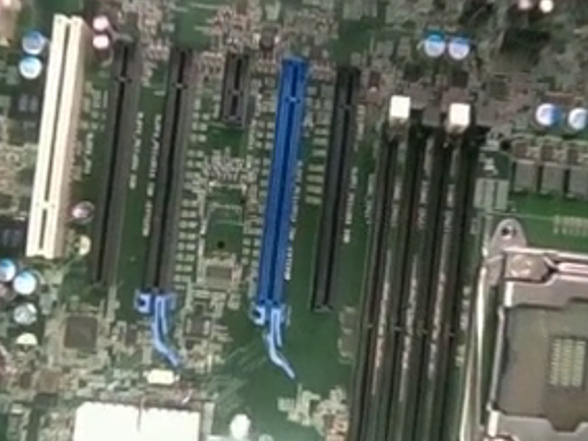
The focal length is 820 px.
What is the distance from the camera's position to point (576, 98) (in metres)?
0.308

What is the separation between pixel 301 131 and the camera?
11.97 inches

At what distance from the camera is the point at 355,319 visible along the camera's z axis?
305 millimetres

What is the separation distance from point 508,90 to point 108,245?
16.0cm

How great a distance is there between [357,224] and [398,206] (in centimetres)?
1.7

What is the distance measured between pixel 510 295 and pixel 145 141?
0.147 metres

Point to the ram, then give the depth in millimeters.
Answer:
(386, 398), 305 millimeters

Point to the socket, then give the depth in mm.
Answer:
(568,363), 306 mm

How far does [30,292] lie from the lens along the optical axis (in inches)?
11.70

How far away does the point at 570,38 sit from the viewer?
309 millimetres

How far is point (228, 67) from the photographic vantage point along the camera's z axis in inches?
11.88

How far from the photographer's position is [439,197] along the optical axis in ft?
0.999

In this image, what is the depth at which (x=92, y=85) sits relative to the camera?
301 millimetres

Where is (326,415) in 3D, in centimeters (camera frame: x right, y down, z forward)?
(1.2, 7.2, 30.5)

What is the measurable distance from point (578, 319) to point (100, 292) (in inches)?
7.06

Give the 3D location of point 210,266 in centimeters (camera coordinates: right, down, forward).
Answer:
(-3.1, 1.7, 30.4)
